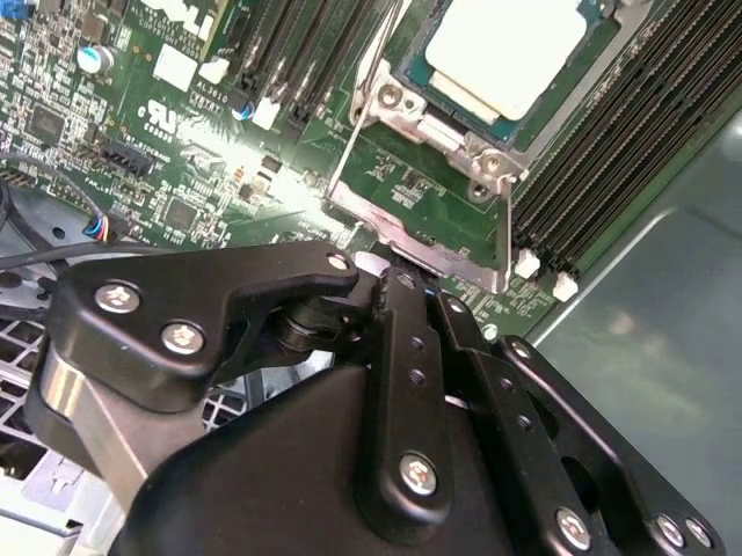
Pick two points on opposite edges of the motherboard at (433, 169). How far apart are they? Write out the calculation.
Physical size ≈ 25.0 cm
Edges: (59, 169), (678, 169)
Size in pixels = 678 - 59 = 619 px
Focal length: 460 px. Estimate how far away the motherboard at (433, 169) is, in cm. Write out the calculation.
Distance from the camera = focal length × physical size / size in pixels = 460 × 25.0 / 619 = 18.6 cm
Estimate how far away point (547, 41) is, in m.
0.15
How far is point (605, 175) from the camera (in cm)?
18.0
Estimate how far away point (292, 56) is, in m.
0.16
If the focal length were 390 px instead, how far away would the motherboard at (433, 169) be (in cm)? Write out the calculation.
Distance from the camera = focal length × physical size / size in pixels = 390 × 25.0 / 619 = 15.8 cm
